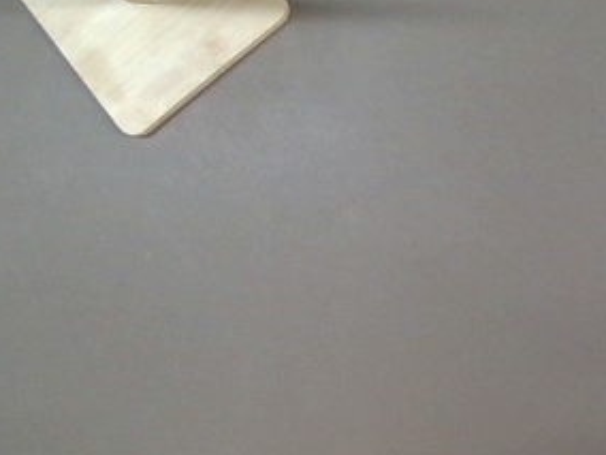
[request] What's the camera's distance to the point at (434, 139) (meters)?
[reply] 0.634 metres, roughly.
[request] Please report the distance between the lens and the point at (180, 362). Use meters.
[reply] Looks like 0.678 metres.
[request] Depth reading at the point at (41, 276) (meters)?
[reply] It's roughly 0.702 metres from the lens.
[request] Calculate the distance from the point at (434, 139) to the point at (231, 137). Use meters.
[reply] That's roughly 0.156 metres.
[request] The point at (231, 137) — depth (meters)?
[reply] Around 0.668 metres.
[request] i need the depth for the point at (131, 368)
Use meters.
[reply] 0.687 metres.
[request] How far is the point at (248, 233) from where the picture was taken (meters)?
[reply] About 0.665 metres.
